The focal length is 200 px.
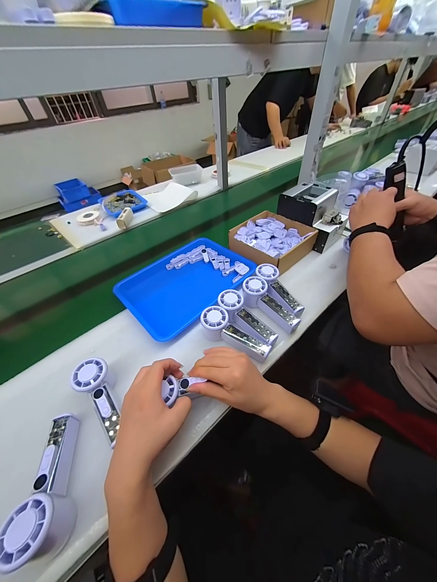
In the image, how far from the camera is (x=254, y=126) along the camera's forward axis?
179.4cm

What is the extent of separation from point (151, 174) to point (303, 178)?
2.237 metres

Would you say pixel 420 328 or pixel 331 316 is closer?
pixel 420 328

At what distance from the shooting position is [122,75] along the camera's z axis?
1.543 feet

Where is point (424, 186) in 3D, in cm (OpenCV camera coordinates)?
(106.0, -53.5, 102.9)

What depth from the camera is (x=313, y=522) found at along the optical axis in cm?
32.7

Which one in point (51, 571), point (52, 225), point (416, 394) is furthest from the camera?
point (52, 225)

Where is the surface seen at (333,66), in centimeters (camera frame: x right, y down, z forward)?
(29.4, -57.4, 51.2)

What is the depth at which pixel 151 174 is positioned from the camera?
7.806 feet

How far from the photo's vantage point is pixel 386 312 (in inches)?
12.14

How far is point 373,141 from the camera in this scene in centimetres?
203.3

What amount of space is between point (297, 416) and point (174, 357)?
0.263 meters

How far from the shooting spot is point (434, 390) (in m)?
0.400

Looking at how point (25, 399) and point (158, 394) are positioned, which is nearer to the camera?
point (158, 394)

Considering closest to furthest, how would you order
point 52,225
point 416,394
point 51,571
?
point 51,571 < point 416,394 < point 52,225

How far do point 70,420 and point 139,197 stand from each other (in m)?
0.911

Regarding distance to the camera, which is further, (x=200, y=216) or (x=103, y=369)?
(x=200, y=216)

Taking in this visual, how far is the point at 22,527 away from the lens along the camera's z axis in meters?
0.229

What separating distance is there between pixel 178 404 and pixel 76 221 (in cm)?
89.6

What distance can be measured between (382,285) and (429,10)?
1433mm

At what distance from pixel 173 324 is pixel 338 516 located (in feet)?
1.421

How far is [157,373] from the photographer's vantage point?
30.1cm

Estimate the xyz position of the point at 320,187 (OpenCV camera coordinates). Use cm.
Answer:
(32.6, -33.0, 64.0)
